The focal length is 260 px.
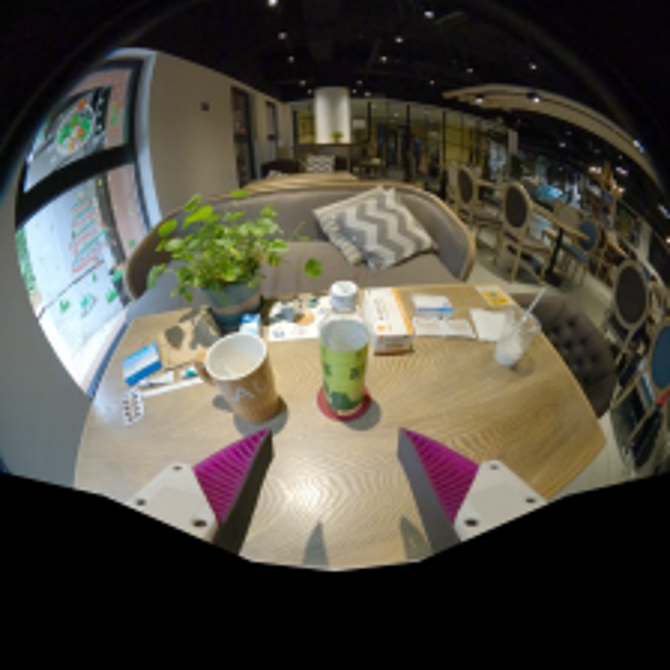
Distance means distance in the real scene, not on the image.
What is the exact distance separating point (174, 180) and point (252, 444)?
2193 mm

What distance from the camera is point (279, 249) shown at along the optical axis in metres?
0.49

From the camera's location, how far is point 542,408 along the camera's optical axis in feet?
1.24

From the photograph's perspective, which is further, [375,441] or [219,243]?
[219,243]

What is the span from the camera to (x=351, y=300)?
276 millimetres

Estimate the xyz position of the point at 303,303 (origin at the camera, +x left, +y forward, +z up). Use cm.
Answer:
(8.2, 64.1, 7.4)

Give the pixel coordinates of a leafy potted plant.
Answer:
(219, 252)

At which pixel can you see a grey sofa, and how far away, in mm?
(300, 216), 1451 mm

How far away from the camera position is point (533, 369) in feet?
1.49

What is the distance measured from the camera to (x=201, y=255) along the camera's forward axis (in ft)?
1.47

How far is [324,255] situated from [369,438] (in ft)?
3.65

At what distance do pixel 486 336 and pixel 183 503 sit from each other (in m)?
0.62

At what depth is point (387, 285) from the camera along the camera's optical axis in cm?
111.4

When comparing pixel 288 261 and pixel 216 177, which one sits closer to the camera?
pixel 288 261

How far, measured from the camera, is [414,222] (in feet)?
4.10

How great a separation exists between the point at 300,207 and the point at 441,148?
518.2 cm

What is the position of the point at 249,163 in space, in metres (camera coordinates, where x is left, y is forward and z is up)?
(1.388, 3.345, 2.723)

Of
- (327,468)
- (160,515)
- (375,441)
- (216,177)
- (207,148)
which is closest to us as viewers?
(160,515)

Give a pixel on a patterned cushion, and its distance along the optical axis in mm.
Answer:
(375, 225), 1208 mm

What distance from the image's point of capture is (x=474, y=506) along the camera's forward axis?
0.07 m
